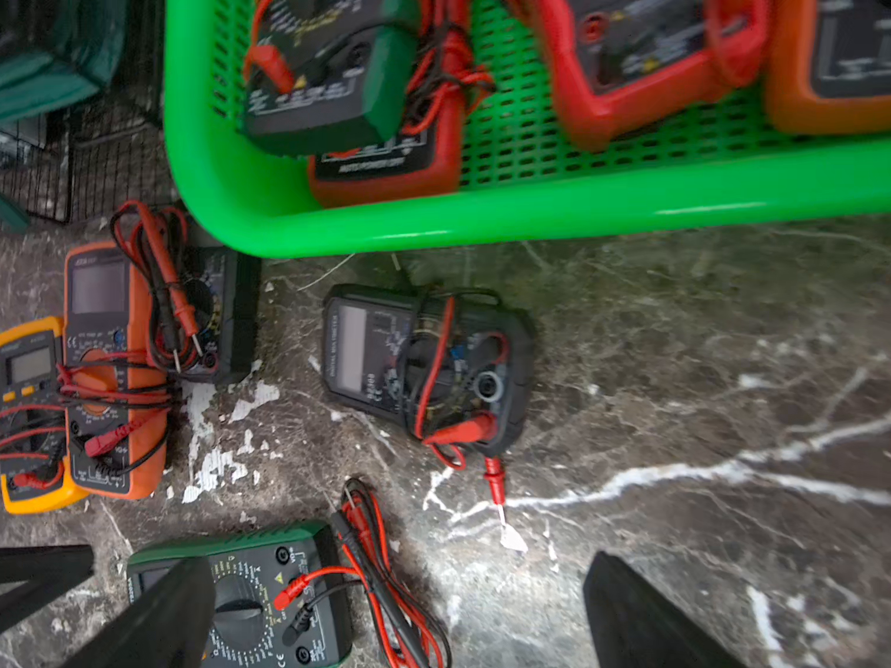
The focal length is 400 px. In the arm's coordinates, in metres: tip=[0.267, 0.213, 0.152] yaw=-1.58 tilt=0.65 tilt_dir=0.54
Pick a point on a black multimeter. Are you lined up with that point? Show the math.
Black multimeter: pixel (423, 366)
Where the gripper would land if lowered vertically: (487, 471)
Error right in the picture ≈ -0.026 m
Error up in the picture ≈ 0.053 m
Picture right, in the arm's axes = (cos(yaw), sin(yaw)) = (cos(-1.58), sin(-1.58)) = (-0.009, -1.000)
Picture up, in the arm's axes = (-sin(yaw), cos(yaw)) = (1.000, -0.009)
Move = error right · picture right + error up · picture up = -0.026 · (-0.009, -1.000) + 0.053 · (1.000, -0.009) = (0.053, 0.026) m
Target = tip + move = (0.267, 0.213) + (0.053, 0.026) = (0.320, 0.239) m
Distance to move = √(0.053² + 0.026²) = 0.059 m
Lined up (within 0.02 m)? 0.059 ≥ 0.02, so no
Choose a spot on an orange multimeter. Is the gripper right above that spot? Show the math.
Orange multimeter: pixel (106, 379)
Where the gripper would land if lowered vertically: (487, 471)
Error right in the picture ≈ -0.255 m
Error up in the picture ≈ 0.046 m
Picture right, in the arm's axes = (cos(yaw), sin(yaw)) = (cos(-1.58), sin(-1.58)) = (-0.009, -1.000)
Picture up, in the arm's axes = (-sin(yaw), cos(yaw)) = (1.000, -0.009)
Move = error right · picture right + error up · picture up = -0.255 · (-0.009, -1.000) + 0.046 · (1.000, -0.009) = (0.048, 0.255) m
Target = tip + move = (0.267, 0.213) + (0.048, 0.255) = (0.315, 0.468) m
Distance to move = √(0.048² + 0.255²) = 0.259 m
Lined up (within 0.02 m)? 0.259 ≥ 0.02, so no
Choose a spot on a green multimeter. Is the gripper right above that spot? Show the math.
Green multimeter: pixel (254, 605)
Where the gripper would land if lowered vertically: (487, 471)
Error right in the picture ≈ -0.144 m
Error up in the picture ≈ -0.087 m
Picture right, in the arm's axes = (cos(yaw), sin(yaw)) = (cos(-1.58), sin(-1.58)) = (-0.009, -1.000)
Picture up, in the arm's axes = (-sin(yaw), cos(yaw)) = (1.000, -0.009)
Move = error right · picture right + error up · picture up = -0.144 · (-0.009, -1.000) + (-0.087) · (1.000, -0.009) = (-0.086, 0.145) m
Target = tip + move = (0.267, 0.213) + (-0.086, 0.145) = (0.181, 0.358) m
Distance to move = √((-0.086)² + 0.145²) = 0.169 m
Lined up (within 0.02 m)? 0.169 ≥ 0.02, so no
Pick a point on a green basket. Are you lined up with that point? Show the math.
Green basket: pixel (509, 213)
Where the gripper would land if lowered vertically: (487, 471)
Error right in the picture ≈ 0.022 m
Error up in the picture ≈ 0.096 m
Picture right, in the arm's axes = (cos(yaw), sin(yaw)) = (cos(-1.58), sin(-1.58)) = (-0.009, -1.000)
Picture up, in the arm's axes = (-sin(yaw), cos(yaw)) = (1.000, -0.009)
Move = error right · picture right + error up · picture up = 0.022 · (-0.009, -1.000) + 0.096 · (1.000, -0.009) = (0.096, -0.023) m
Target = tip + move = (0.267, 0.213) + (0.096, -0.023) = (0.363, 0.190) m
Distance to move = √(0.096² + (-0.023)²) = 0.099 m
Lined up (within 0.02 m)? 0.099 ≥ 0.02, so no
